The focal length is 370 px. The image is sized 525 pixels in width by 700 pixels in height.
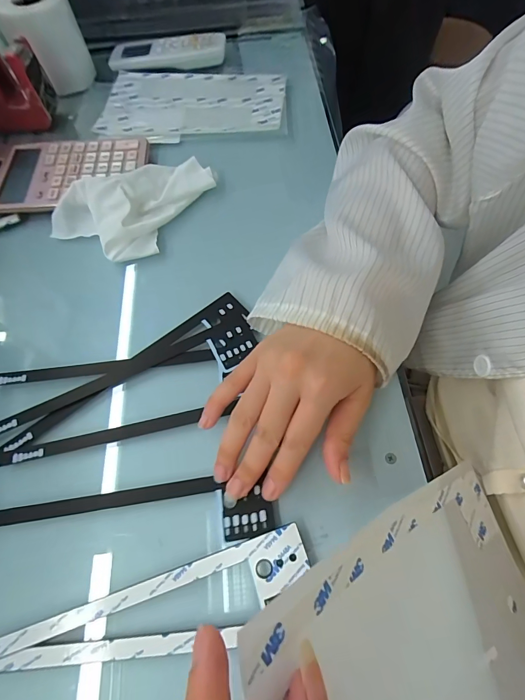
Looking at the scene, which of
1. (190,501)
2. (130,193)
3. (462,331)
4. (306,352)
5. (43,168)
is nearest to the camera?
(306,352)

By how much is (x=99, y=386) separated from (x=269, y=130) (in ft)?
1.131

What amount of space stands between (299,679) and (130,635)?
139 millimetres

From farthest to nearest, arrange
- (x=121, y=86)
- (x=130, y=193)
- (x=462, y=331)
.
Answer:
(x=121, y=86), (x=130, y=193), (x=462, y=331)

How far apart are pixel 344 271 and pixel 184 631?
0.245 m

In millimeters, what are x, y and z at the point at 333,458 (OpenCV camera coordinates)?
(45, 69, 230)

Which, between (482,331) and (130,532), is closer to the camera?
(130,532)

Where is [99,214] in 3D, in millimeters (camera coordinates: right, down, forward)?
(-162, -134, 373)

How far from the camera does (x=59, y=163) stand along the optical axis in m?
0.420

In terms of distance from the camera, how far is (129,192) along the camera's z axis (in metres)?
0.371

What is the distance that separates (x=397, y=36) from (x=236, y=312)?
1.134 meters

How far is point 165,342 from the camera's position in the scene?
0.316 metres

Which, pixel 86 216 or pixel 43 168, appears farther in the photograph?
pixel 43 168

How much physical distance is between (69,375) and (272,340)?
175 millimetres

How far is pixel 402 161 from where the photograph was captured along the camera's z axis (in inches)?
11.79

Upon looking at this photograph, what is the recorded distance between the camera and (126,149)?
42.3 centimetres

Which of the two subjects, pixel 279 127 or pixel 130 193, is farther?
pixel 279 127

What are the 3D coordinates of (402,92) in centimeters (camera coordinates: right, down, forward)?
(44.1, -80.4, 114.3)

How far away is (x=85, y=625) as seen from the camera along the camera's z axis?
224mm

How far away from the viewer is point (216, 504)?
251 millimetres

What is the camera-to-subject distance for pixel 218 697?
111mm

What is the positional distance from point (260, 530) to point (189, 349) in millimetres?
150

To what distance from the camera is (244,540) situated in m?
0.239
